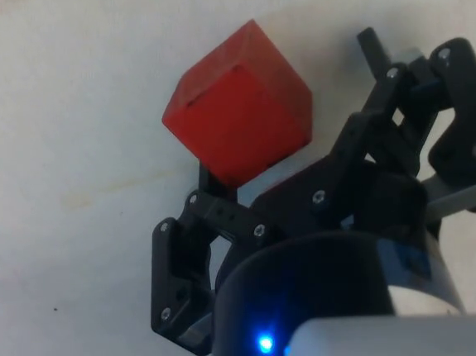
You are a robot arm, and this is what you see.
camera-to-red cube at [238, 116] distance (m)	0.216
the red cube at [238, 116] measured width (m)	0.065
